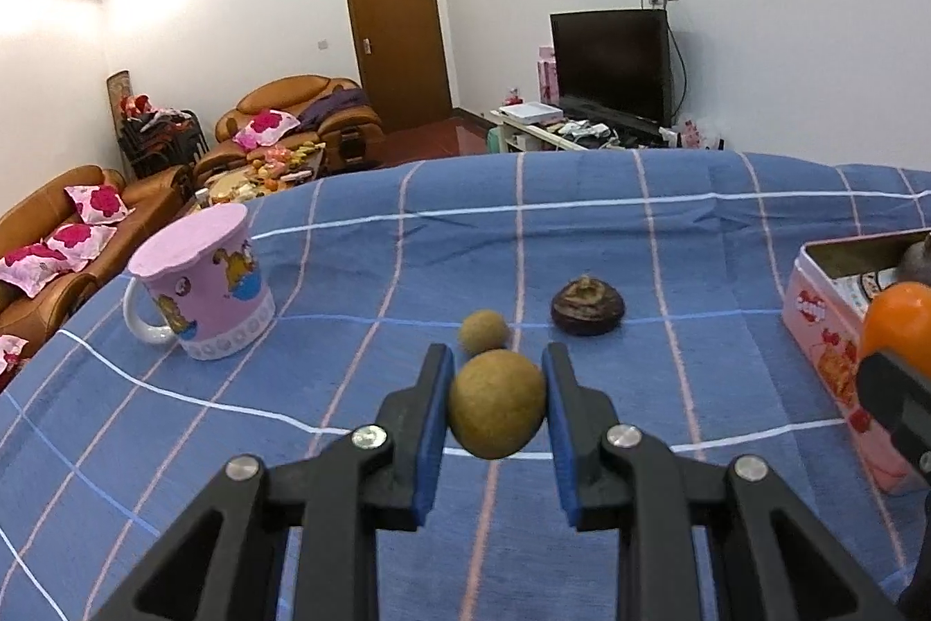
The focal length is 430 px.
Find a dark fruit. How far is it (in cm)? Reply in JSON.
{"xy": [587, 305], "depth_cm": 23.1}
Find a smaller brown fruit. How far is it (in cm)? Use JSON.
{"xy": [483, 329], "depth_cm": 22.5}
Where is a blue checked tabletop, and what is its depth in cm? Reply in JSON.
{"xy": [648, 227], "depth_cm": 27.4}
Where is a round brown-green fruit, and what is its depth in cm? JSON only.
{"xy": [497, 404], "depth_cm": 9.6}
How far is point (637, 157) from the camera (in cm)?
30.2
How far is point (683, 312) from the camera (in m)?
0.239
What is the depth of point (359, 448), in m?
0.074
